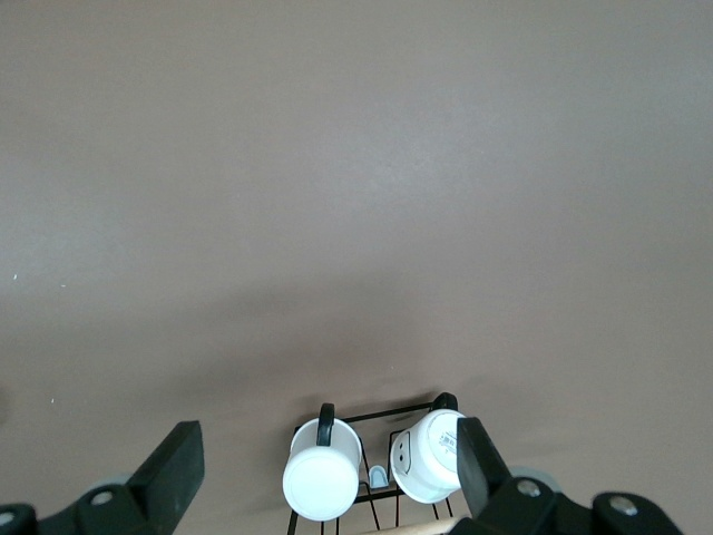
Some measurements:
- How far is point 109,222 from where the picture was taken? (in inches) A rough figure will do. Use a full sentence.
- From the viewpoint of this photo, point 109,222 is 23 in away.
- what is distance of point 150,107 to the camera
(in inches) A rough figure will do. Use a full sentence.
- Point 150,107 lies at roughly 22 in from the camera.
- What distance separates point 439,349 from the camera? (in inches) A rough figure will do. Use a full sentence.
- From the lens, point 439,349 is about 25 in away.
